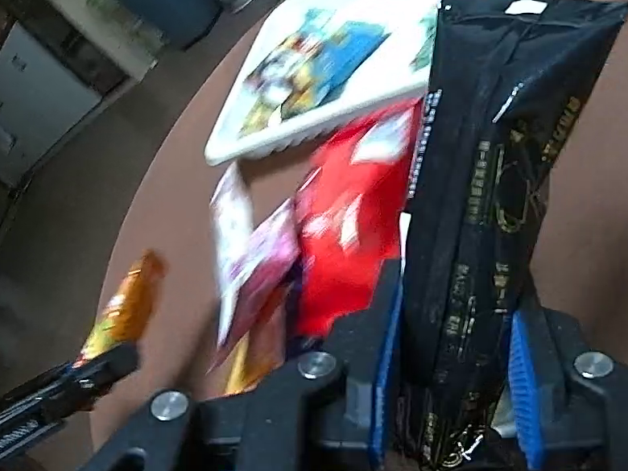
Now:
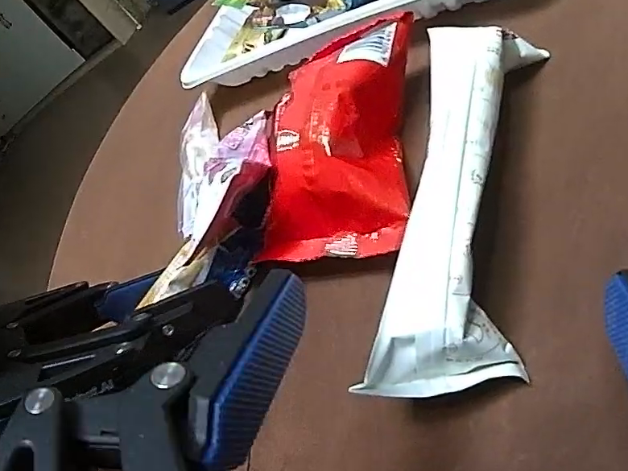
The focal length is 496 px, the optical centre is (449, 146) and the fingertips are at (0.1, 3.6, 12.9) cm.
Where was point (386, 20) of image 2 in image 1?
[398, 107]
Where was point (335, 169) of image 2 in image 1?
[361, 263]
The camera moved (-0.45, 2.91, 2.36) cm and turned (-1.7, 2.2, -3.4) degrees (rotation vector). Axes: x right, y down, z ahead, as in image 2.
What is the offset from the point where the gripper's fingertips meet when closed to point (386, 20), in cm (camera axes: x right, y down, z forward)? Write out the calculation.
Same point in image 1: (398, 107)
Lens distortion: small
Corrected for the turn = (398, 107) rotated by (1.7, -2.2, 3.4) degrees = (381, 88)
Parallax in y = 88 - 20 = 68 px
Pixels from centre = 88 - 146 = -58 px
Depth = (focal length * move down - pixels from centre * move ahead) / parallax = (496 * 2.91 - (-58) * 2.36) / 68 = (1443.36 - (-136.88)) / 68 = 1580.24 / 68 = 23.2 cm
Right of the camera ≈ -3.1 cm
Down from the camera ≈ -6.1 cm
Offset = (right, down, depth) - fingertips = (-3.1, -6.1, 23.2) - (0.1, 3.6, 12.9) = (-3.2, -9.7, 10.3) cm
Between the fingers? no
